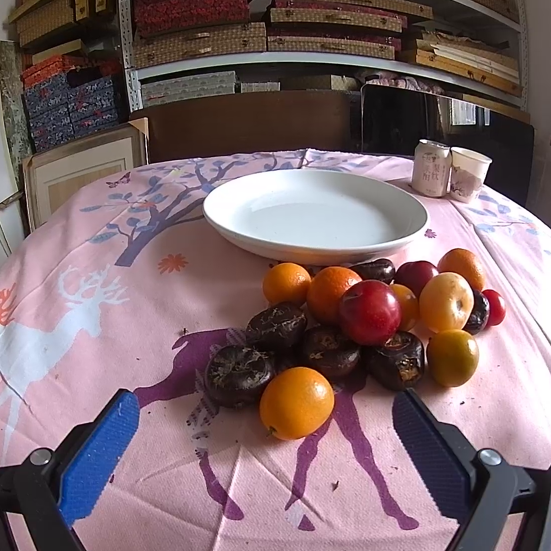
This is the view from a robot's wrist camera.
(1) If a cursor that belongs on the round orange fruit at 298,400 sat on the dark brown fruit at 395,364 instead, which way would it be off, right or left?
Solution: Right.
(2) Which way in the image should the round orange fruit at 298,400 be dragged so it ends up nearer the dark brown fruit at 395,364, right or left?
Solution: Right.
